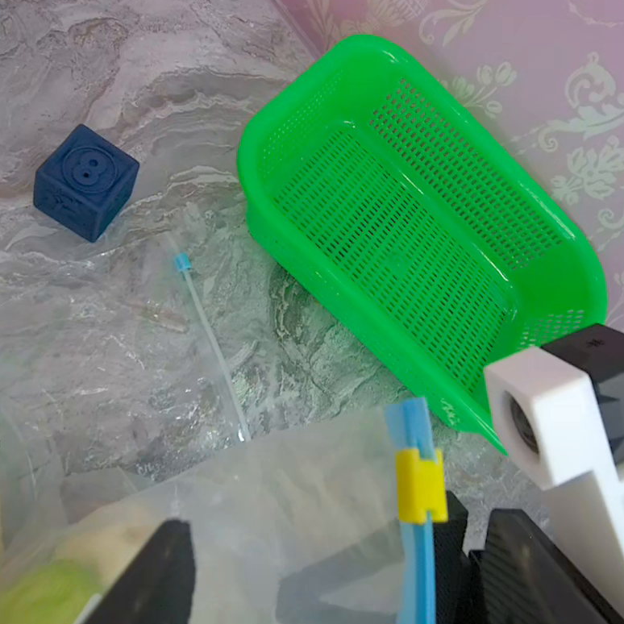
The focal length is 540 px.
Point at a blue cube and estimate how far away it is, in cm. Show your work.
Position in the image: (86, 176)
Edges: (58, 221), (110, 143)
Apparent size = √((110 - 58)² + (221 - 143)²) = 94 px
Physical size ≈ 7.0 cm
Depth = focal length × physical size / apparent size = 540 × 7.0 / 94 = 40.2 cm
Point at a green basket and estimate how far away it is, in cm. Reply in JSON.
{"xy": [404, 217], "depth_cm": 61.0}
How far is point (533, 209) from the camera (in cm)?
59.4
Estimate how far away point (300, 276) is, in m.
0.49
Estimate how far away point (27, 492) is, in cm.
36.0
